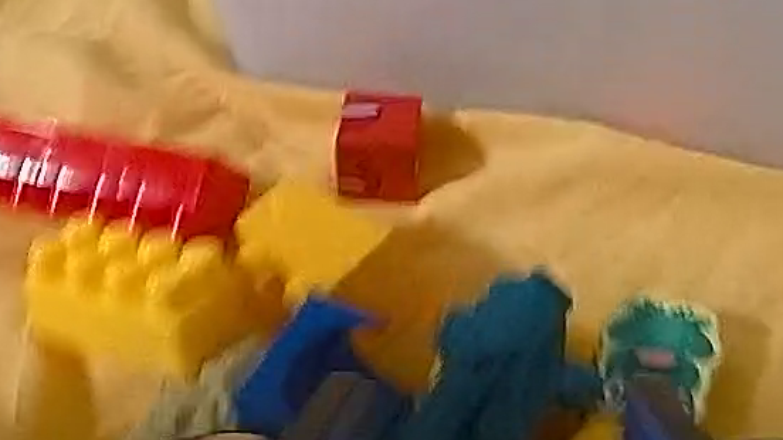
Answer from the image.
If the small yellow block located at <129, 295> and the red block located at <382, 128> swapped places, on which side of the small yellow block located at <129, 295> would the red block located at <382, 128> then be in the image, right or left?
left
With a barrier placed midway between the small yellow block located at <129, 295> and the red block located at <382, 128>, which side of it in the image, left or right, would the arm reach to grab the small yellow block located at <129, 295>?
left
